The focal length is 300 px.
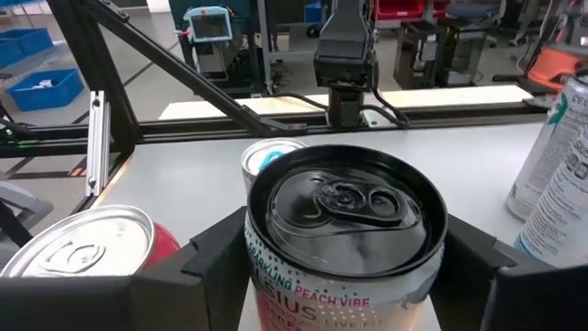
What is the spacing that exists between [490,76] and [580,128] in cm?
315.5

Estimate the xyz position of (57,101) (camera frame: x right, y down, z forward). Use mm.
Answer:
(-2242, -621, 2760)

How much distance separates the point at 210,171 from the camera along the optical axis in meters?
0.42

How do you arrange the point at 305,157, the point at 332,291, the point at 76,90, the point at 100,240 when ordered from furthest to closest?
the point at 76,90
the point at 100,240
the point at 305,157
the point at 332,291

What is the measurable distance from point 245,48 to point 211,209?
2602 mm

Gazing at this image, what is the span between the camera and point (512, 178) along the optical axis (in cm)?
37.4

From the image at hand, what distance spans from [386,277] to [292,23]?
3.70 meters

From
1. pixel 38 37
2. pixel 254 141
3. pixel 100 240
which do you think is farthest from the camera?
pixel 38 37

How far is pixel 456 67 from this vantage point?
2.61 meters

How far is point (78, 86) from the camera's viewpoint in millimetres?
3000

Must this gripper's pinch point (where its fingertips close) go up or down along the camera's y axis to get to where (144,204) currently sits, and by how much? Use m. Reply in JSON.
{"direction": "down", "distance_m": 0.028}

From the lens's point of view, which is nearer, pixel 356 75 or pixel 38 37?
pixel 356 75

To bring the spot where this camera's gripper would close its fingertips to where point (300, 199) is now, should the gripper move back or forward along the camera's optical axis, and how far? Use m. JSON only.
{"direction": "back", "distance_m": 0.025}

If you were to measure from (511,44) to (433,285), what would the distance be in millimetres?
4571

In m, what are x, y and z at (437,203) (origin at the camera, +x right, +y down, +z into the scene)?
(0.040, 0.010, 0.082)

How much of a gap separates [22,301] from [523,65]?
379.0 centimetres

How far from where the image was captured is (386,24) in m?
3.88

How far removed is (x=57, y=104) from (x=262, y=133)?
10.590 feet

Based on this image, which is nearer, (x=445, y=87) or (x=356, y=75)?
(x=356, y=75)

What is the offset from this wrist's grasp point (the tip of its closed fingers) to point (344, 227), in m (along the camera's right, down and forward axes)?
(0.002, -0.003, -0.033)

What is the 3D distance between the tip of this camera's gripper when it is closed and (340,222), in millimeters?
32

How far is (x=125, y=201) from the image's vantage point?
379 millimetres

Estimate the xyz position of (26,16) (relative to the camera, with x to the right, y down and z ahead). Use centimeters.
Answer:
(-314.8, -177.1, 343.6)

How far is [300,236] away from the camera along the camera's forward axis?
0.07 m

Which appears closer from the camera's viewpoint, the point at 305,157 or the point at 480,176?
the point at 305,157

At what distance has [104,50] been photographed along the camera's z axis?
15.99 inches

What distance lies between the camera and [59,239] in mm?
122
